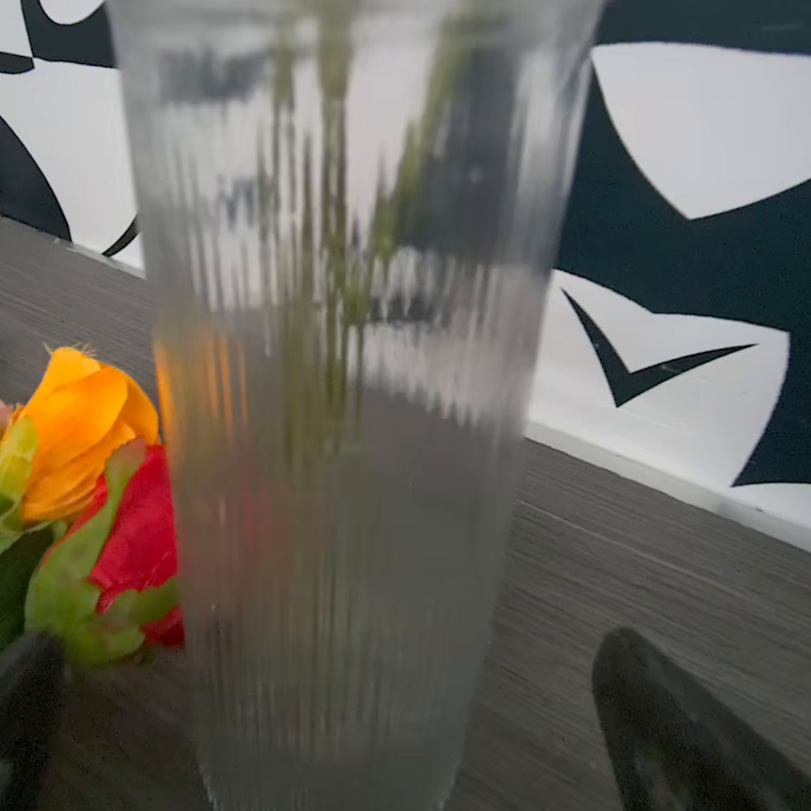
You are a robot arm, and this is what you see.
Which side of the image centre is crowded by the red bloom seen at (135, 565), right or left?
left
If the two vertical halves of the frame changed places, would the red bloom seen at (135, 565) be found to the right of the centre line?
yes
